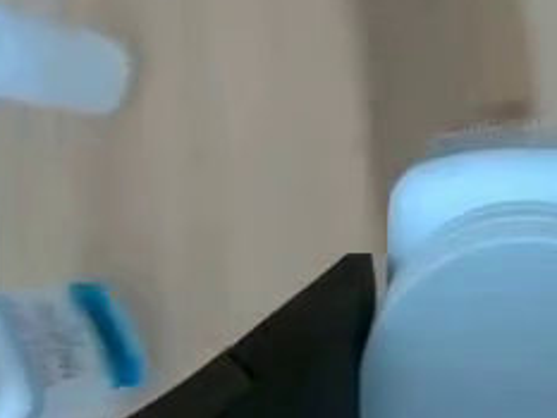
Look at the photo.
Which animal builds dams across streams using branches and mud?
The beaver

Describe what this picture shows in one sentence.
A blurry close view shows a large pale, rounded container on the right, a black gripper part at the bottom, and two more whitish objects on the left, one with a blue-teal part, over a light wood-look surface.

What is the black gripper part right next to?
It is right next to the large pale, rounded container.

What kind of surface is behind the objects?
It is a light beige surface that looks like wood.

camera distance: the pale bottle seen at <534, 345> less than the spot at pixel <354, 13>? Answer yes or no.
yes

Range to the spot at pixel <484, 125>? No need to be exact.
40 centimeters

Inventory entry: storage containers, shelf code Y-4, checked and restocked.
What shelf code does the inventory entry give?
The shelf code is Y-4.

